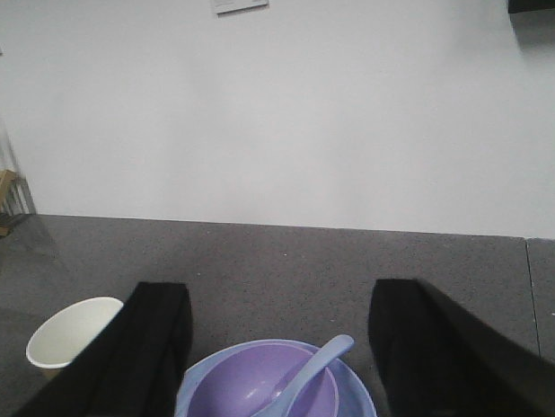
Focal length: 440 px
estimated depth of pixel x=105, y=41 ... 30 in
the bowl at x=235, y=387 camera range ... 18 in
the cup at x=68, y=332 range from camera ... 18 in
pixel x=177, y=43 camera distance ... 28 in
